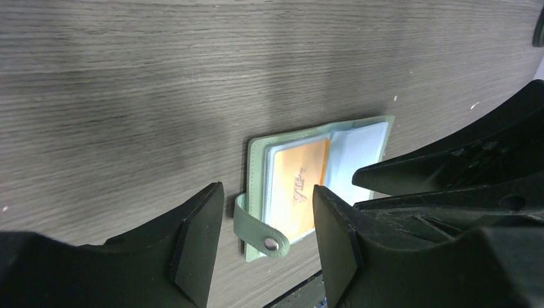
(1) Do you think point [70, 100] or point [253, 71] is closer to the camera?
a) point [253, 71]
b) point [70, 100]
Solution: b
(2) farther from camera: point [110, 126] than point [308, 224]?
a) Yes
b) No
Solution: b
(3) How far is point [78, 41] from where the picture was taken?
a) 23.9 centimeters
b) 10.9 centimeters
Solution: b
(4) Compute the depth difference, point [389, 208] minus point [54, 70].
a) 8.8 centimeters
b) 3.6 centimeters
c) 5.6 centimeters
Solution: c
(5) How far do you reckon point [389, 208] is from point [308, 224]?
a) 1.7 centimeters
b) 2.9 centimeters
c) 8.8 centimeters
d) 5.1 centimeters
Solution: c
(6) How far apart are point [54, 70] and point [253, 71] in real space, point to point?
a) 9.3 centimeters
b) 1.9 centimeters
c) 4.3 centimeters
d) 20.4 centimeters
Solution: a
